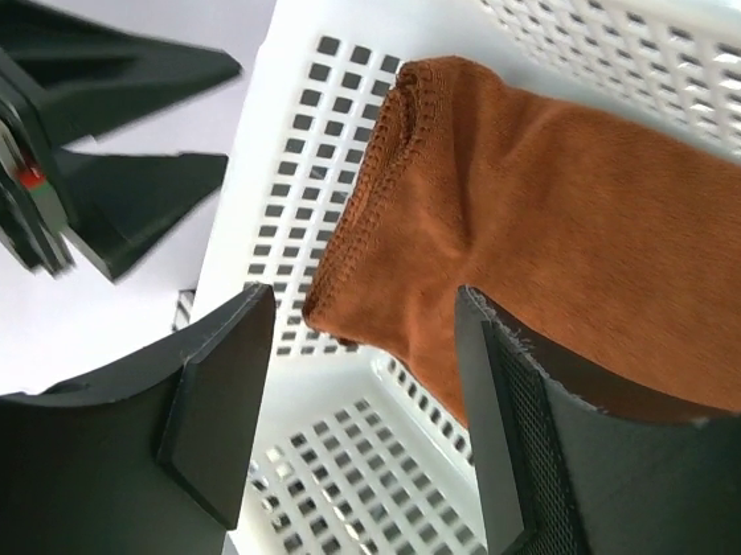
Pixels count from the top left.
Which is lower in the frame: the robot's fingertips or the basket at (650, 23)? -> The robot's fingertips
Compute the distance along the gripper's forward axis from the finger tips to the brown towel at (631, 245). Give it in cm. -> 3.2 cm
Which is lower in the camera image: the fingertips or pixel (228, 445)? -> Pixel (228, 445)
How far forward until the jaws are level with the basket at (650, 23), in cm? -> 2.0 cm
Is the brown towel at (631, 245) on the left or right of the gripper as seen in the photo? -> Right
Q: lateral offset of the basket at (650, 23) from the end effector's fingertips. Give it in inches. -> Right by 2.4 in
